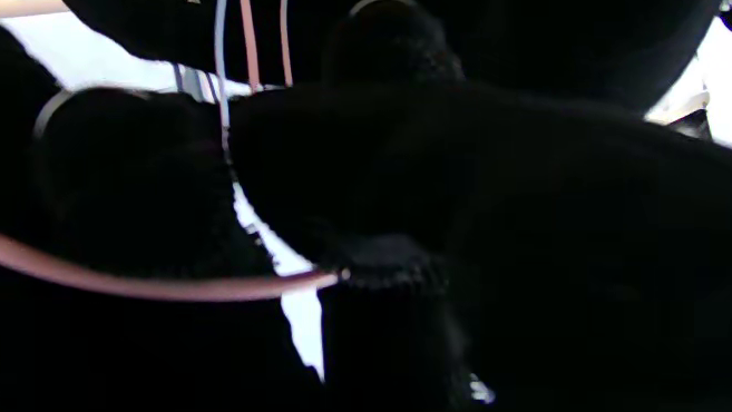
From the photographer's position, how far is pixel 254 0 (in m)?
0.18

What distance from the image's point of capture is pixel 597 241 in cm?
6.2

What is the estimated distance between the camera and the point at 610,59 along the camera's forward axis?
0.16 metres

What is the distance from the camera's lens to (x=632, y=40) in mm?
163

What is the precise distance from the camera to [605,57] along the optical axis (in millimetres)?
164

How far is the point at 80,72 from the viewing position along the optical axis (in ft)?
1.64

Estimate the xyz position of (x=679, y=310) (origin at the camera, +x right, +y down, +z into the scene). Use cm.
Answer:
(2.6, 0.8, 6.0)

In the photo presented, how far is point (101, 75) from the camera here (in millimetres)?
516

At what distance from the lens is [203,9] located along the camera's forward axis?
0.567ft

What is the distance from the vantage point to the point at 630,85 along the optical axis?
0.17 meters

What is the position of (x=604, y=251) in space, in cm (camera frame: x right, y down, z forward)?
(2.1, 0.4, 6.1)
